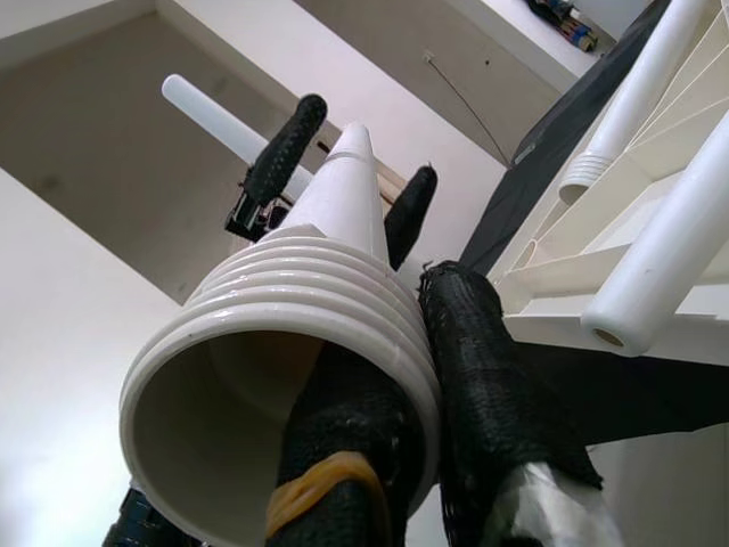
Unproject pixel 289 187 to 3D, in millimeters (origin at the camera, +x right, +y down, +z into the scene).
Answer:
(-41, -45, 262)

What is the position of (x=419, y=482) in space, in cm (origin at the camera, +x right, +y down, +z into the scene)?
(0.8, 3.1, 6.5)

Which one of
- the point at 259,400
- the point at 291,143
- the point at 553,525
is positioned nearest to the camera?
the point at 553,525

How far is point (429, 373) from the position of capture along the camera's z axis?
6.4cm

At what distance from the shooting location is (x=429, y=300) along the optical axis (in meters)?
0.081

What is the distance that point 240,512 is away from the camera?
7.6cm

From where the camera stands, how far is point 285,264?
0.070 m

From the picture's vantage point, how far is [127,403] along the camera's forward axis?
2.52 inches

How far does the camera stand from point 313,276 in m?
0.066

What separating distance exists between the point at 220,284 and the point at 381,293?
0.081 ft

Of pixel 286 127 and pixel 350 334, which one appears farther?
pixel 286 127

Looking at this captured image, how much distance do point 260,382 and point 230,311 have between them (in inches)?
1.73

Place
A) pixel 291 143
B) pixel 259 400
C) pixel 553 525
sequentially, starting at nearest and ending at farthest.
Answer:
pixel 553 525, pixel 259 400, pixel 291 143

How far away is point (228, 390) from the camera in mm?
92

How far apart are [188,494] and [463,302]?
2.07 inches

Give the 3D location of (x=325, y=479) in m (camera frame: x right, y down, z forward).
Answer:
(-0.005, 0.028, 0.061)

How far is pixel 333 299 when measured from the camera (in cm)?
6.2

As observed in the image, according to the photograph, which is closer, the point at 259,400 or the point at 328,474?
the point at 328,474

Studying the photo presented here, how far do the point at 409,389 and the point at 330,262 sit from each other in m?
0.023

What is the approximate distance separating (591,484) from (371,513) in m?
0.029

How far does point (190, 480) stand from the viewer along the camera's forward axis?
73 millimetres
